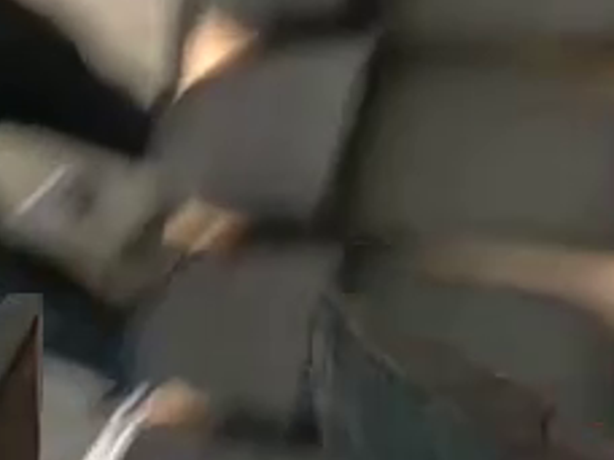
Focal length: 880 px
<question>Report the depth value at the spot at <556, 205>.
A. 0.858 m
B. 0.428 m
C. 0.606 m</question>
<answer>B</answer>
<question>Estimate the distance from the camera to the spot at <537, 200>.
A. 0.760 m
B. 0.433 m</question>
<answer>B</answer>
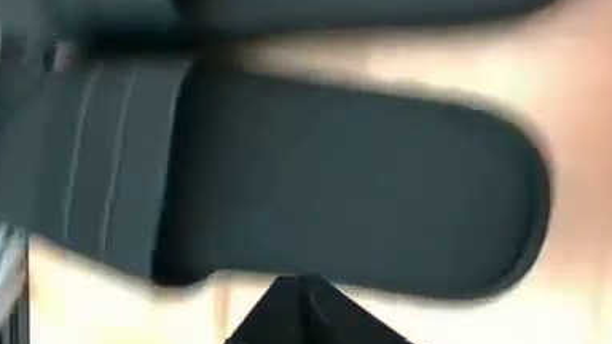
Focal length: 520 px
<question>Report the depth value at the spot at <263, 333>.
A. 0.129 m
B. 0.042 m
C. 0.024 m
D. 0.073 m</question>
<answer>D</answer>
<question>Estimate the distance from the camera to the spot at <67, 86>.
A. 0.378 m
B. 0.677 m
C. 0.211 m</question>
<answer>C</answer>
